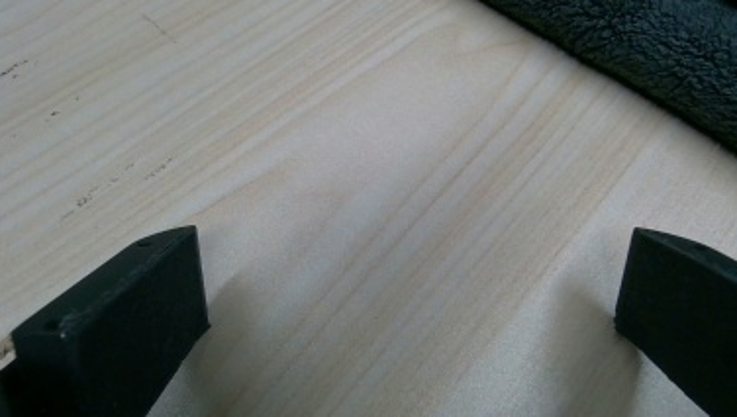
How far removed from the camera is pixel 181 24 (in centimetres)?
14.3

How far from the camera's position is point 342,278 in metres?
0.102

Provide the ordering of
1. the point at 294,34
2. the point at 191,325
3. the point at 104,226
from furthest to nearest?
1. the point at 294,34
2. the point at 104,226
3. the point at 191,325

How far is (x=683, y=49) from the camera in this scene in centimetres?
11.7

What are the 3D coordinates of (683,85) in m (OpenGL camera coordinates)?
(0.088, 0.035, -0.118)

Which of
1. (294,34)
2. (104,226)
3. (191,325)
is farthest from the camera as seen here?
(294,34)

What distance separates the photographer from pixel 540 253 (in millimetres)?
105

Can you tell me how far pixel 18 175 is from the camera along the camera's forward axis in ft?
0.381

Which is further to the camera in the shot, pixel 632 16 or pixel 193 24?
pixel 193 24

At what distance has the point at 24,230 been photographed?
108 mm

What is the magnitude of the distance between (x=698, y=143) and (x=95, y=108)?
0.175m

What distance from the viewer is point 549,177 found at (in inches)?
4.51

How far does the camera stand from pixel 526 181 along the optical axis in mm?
114

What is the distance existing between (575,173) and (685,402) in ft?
0.192

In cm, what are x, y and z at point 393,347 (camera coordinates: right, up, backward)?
(0.5, -3.1, -9.5)

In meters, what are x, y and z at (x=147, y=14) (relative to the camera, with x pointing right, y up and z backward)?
(-0.075, 0.066, -0.145)

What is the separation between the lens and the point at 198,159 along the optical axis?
118 millimetres

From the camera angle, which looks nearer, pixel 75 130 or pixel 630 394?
pixel 630 394

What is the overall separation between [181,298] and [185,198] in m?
0.044

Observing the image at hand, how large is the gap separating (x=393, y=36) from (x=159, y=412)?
0.123 meters

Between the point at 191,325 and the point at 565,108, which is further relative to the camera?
the point at 565,108

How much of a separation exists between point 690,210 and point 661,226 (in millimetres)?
10

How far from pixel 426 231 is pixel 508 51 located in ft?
0.228
